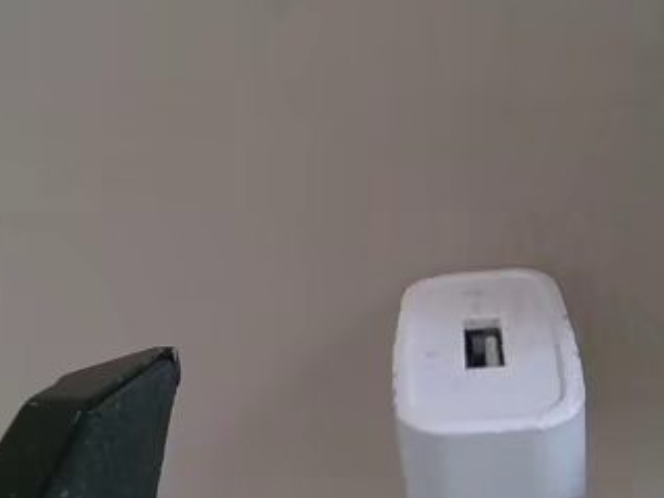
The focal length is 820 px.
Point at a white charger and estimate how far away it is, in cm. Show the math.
Position in the image: (488, 469)
Opposite edges: (404, 485), (587, 473)
Size in the image = √((587 − 404)² + (485 − 473)²) = 183 px
Real size ≈ 2.3 cm
Depth = focal length × real size / size in the image = 820 × 2.3 / 183 = 10.3 cm
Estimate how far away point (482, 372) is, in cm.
10.4
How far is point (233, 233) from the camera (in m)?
0.128
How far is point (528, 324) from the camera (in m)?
0.110
